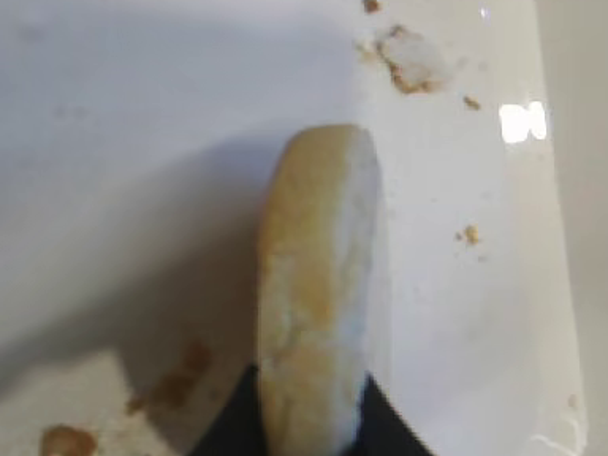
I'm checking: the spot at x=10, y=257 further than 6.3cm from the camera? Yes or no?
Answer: yes
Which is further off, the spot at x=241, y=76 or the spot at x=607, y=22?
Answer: Farther: the spot at x=607, y=22
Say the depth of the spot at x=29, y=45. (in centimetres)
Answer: It's about 12.9cm away.
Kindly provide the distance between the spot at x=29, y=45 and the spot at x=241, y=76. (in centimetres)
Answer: Somewhere around 3.9cm.
